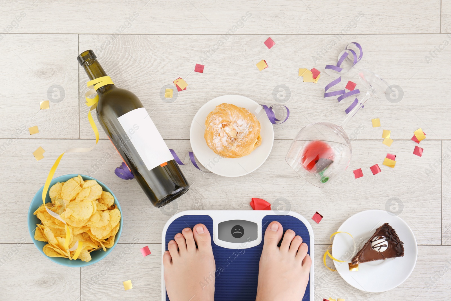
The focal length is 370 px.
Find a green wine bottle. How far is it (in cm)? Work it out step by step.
Location: (136, 138)
Edge pixels: (82, 52), (174, 199)
Size in pixels = sqrt((174 - 82)^2 + (199 - 52)^2) = 173 px
True size ≈ 28.6 cm
Depth = focal length * true size / size in pixels = 370 * 28.6 / 173 = 61.2 cm
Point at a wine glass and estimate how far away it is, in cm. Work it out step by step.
Location: (329, 141)
Edge pixels: (302, 176), (380, 77)
Size in pixels = sqrt((380 - 302)^2 + (176 - 77)^2) = 126 px
True size ≈ 22.3 cm
Depth = focal length * true size / size in pixels = 370 * 22.3 / 126 = 65.5 cm
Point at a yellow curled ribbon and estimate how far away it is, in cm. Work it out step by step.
Location: (52, 172)
Edge pixels: (69, 259), (96, 79)
Size in pixels = sqrt((96 - 69)^2 + (259 - 79)^2) = 182 px
True size ≈ 30.3 cm
Depth = focal length * true size / size in pixels = 370 * 30.3 / 182 = 61.6 cm
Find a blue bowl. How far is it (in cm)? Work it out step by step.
Location: (36, 221)
Edge pixels: (35, 195), (103, 257)
Size in pixels = sqrt((103 - 35)^2 + (257 - 195)^2) = 92 px
True size ≈ 16.0 cm
Depth = focal length * true size / size in pixels = 370 * 16.0 / 92 = 64.3 cm
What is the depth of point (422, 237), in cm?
71.8
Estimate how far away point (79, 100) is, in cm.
71.3
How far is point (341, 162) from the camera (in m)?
0.649
